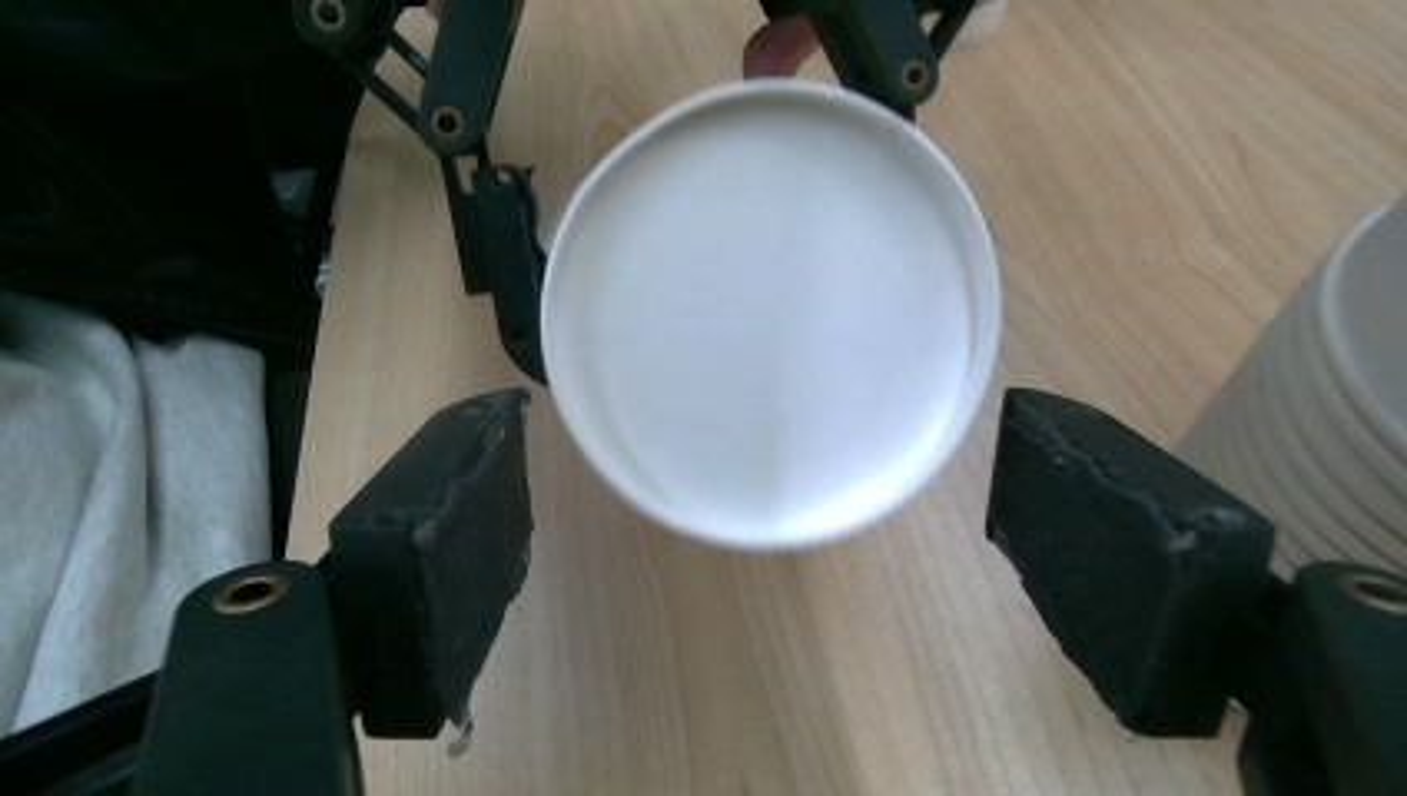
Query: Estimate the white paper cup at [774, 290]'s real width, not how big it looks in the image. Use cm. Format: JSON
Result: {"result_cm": 7.7}
